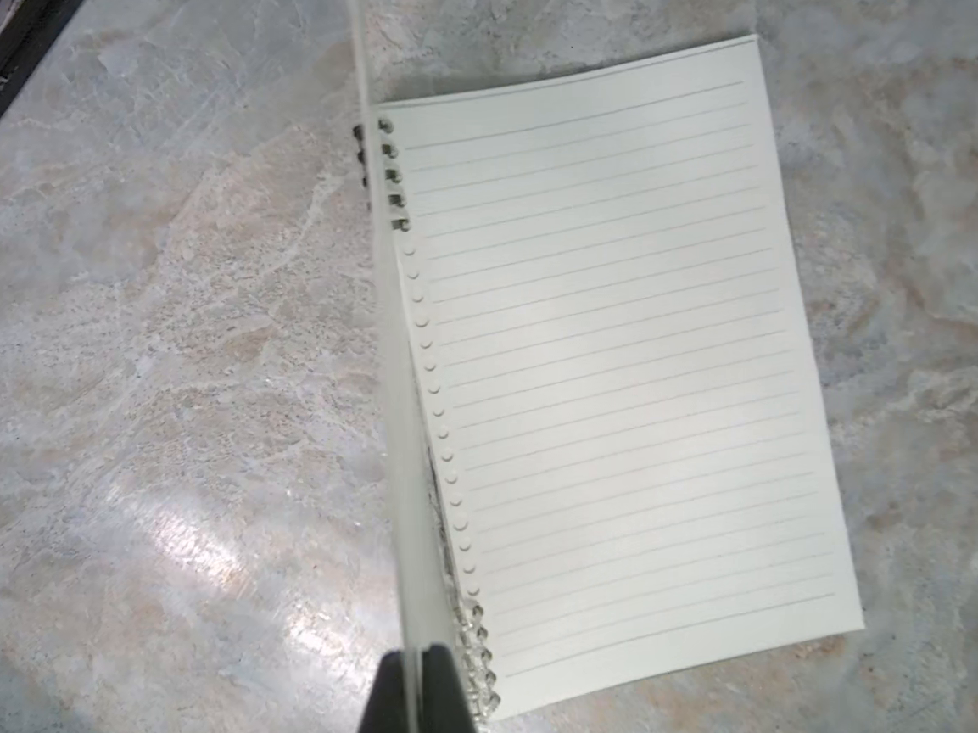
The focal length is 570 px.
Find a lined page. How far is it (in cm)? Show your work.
Pixel: (615, 364)
Edge pixels: (562, 79), (672, 670)
Span in the image = sqrt((672 - 562)**2 + (670 - 79)**2) = 601 px
Actual span ~ 26.3 cm
Depth = focal length * actual span / span in the image = 570 * 26.3 / 601 = 24.9 cm
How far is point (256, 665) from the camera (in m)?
0.262
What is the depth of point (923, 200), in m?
0.269
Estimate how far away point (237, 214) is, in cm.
26.0
